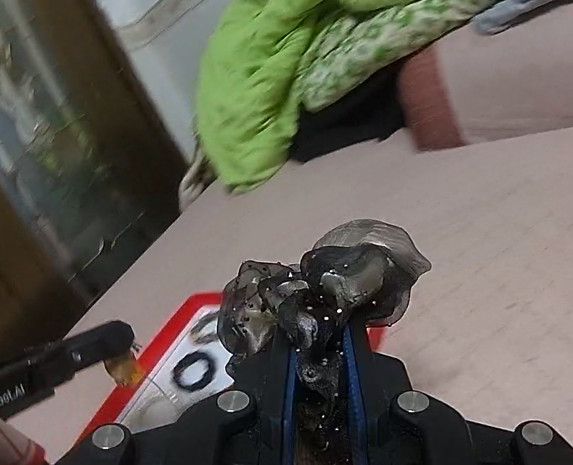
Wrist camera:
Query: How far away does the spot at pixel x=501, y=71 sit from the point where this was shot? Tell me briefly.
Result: The distance between the lens and the spot at pixel x=501, y=71 is 53.1 cm.
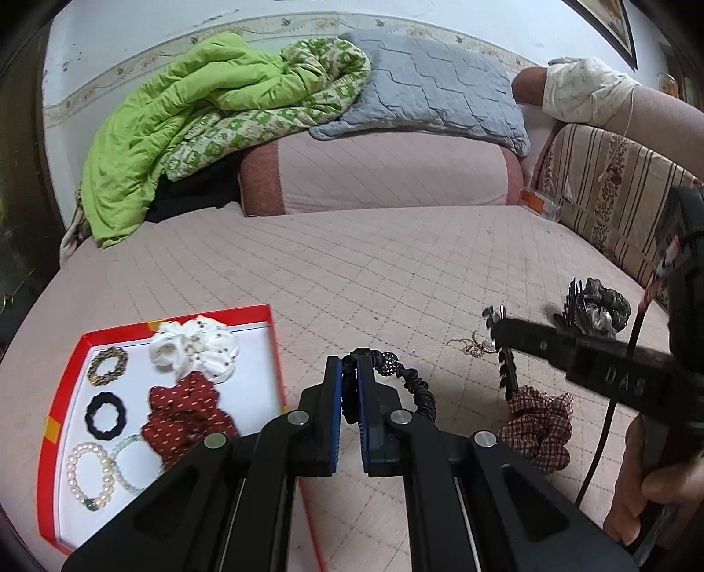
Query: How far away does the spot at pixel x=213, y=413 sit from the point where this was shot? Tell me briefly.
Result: The distance between the lens and the spot at pixel x=213, y=413 is 16.6 cm.
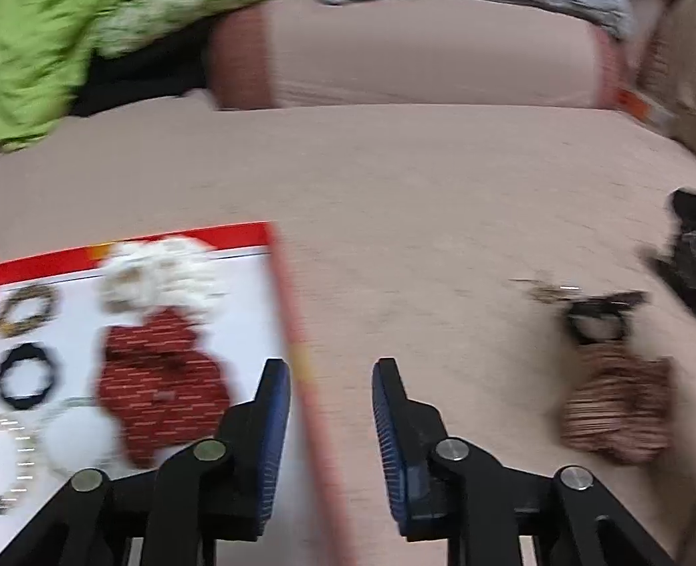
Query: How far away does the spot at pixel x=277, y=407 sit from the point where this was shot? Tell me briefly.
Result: The distance between the lens and the spot at pixel x=277, y=407 is 9.9 cm.
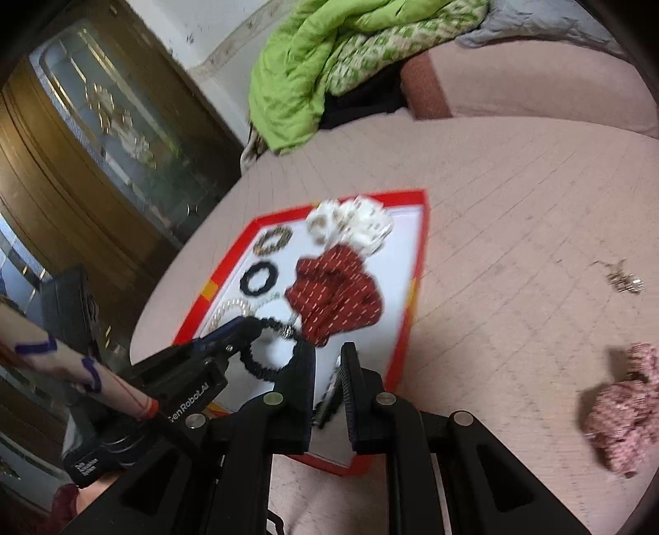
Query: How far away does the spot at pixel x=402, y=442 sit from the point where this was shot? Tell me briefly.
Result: The distance between the lens and the spot at pixel x=402, y=442 is 5.7 cm.
